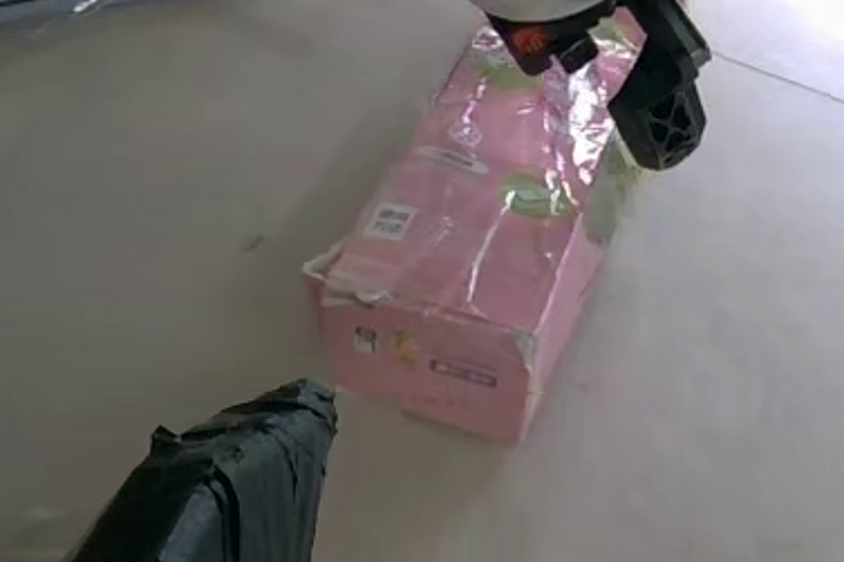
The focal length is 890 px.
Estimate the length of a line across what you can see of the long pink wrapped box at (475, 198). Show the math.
True span ≈ 6.4 cm
Endpoints: (397, 166), (602, 250)
Span in pixels = sqrt((602 - 397)^2 + (250 - 166)^2) = 222 px
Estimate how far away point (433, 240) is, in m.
0.227
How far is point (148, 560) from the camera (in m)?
0.064
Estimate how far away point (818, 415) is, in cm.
25.9
